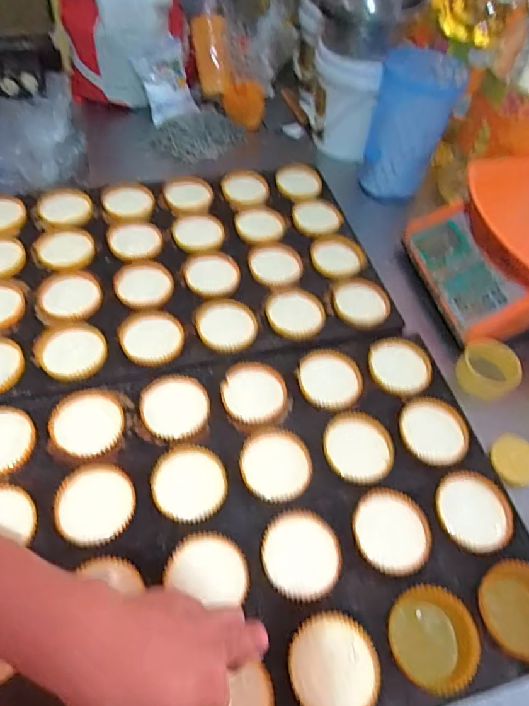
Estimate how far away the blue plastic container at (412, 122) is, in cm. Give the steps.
Edges: (430, 49), (396, 200)
True size ≈ 27.4 cm
Size in pixels = √((430 − 396)² + (200 − 49)²) = 155 px
Focal length ≈ 470 px
Distance = focal length × true size / size in pixels = 470 × 27.4 / 155 = 83.1 cm
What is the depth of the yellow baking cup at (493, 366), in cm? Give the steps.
Edges: (454, 371), (522, 371)
True size ≈ 9.1 cm
Size in pixels = 522 − 454 = 68 px
Distance = focal length × true size / size in pixels = 470 × 9.1 / 68 = 62.9 cm
